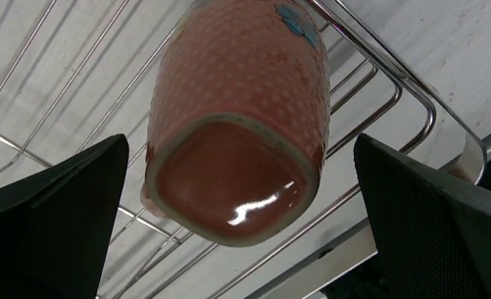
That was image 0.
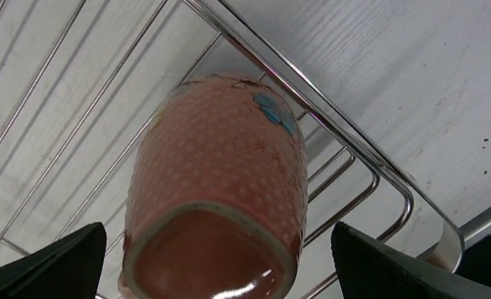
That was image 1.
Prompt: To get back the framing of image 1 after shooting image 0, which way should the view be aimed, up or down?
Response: Up.

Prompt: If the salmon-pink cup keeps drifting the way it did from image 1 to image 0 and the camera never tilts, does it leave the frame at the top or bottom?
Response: Top.

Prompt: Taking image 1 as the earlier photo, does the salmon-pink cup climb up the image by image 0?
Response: Yes.

